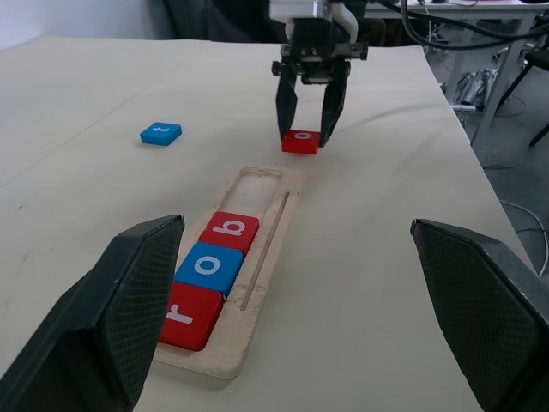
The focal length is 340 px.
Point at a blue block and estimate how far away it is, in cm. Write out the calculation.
Pixel: (210, 266)
Endpoints: (185, 258), (236, 274)
Span in the image = sqrt((236 - 185)^2 + (274 - 258)^2) = 53 px
Real span: about 3.0 cm
Depth = focal length * real span / span in the image = 340 * 3.0 / 53 = 19.2 cm
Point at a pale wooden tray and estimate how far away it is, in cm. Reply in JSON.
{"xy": [263, 193], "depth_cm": 24.5}
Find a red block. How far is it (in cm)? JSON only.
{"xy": [195, 306], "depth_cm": 15.7}
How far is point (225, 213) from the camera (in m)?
0.22
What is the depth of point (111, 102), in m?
0.41
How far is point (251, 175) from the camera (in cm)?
26.6
